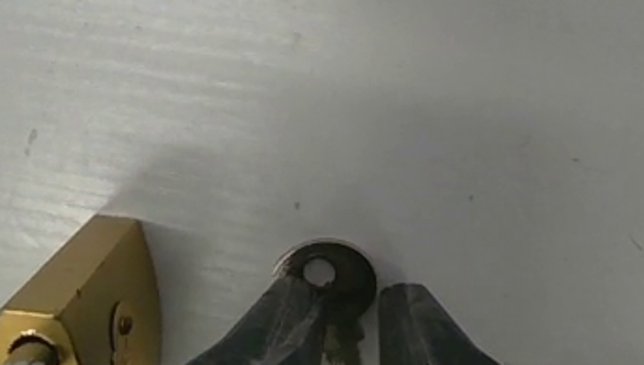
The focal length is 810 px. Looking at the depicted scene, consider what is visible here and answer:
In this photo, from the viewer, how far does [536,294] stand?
0.148 m

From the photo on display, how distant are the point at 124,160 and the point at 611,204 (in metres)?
0.087

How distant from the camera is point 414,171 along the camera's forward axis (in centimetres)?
14.3

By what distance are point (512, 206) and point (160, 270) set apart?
0.066 meters

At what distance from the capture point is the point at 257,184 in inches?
5.75

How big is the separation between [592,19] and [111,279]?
90 mm

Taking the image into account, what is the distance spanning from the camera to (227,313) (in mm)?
154

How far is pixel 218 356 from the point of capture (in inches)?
4.01

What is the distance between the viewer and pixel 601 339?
5.91 inches

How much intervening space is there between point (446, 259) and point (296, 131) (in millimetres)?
36

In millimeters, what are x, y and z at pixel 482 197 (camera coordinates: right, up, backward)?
(29, -3, -144)

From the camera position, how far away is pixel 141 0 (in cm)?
13.8

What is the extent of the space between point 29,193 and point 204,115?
0.036 metres

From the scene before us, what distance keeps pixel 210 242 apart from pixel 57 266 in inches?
1.16

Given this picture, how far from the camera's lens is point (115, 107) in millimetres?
144

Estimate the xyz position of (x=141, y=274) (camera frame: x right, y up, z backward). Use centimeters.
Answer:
(-3.2, -1.6, -14.6)

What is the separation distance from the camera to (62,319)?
0.115 meters

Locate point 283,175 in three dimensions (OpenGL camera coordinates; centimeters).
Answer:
(-0.7, 0.1, -14.5)
